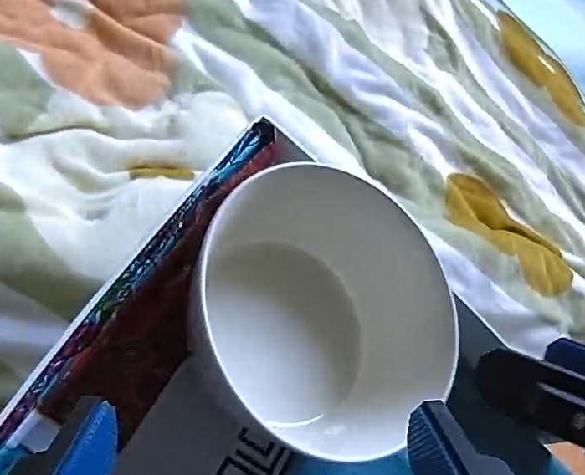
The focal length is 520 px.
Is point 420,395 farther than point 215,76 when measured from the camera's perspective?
No

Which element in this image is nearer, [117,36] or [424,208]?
[117,36]

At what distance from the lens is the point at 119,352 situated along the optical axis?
0.18m

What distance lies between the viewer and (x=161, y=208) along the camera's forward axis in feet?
1.28

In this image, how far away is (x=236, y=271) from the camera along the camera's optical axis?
0.22m

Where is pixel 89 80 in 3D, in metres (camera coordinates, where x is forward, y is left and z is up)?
(0.432, 0.183, 0.146)

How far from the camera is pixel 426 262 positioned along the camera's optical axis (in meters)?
0.21

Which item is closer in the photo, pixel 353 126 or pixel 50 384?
pixel 50 384

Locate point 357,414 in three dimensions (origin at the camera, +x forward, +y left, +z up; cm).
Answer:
(20.7, -2.8, -7.4)

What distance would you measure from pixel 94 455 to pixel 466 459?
7.3cm

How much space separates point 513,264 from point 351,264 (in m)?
0.40

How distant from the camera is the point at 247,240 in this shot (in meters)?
0.22

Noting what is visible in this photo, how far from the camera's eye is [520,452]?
0.870 feet

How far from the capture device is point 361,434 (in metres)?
0.19

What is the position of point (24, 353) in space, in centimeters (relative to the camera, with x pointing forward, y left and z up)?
(32.3, 18.9, -8.0)

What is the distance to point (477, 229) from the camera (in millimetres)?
559

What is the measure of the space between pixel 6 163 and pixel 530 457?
0.42 meters

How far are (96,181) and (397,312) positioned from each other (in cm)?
28.3

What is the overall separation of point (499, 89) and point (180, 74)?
1.744 feet

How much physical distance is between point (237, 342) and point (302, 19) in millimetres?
491

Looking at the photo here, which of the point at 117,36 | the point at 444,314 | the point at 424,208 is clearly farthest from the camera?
the point at 424,208

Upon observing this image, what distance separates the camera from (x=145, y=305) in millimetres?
176

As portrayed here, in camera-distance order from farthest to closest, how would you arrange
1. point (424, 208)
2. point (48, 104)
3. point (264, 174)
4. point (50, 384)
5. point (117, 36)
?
point (424, 208)
point (117, 36)
point (48, 104)
point (264, 174)
point (50, 384)
